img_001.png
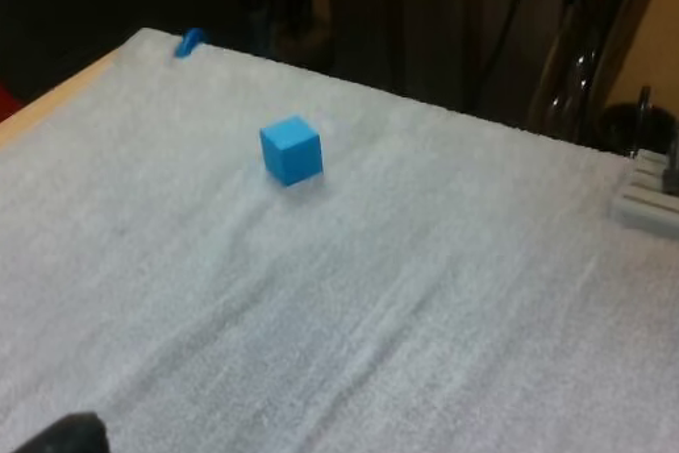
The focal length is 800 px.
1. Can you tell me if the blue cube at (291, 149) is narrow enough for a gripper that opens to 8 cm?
Yes.
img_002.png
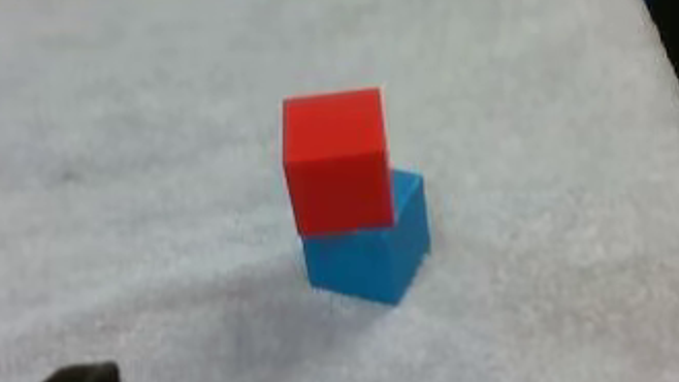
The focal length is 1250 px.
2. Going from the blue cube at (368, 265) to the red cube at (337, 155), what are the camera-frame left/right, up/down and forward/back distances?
Left by 1.1 cm, up by 4.3 cm, back by 3.3 cm.
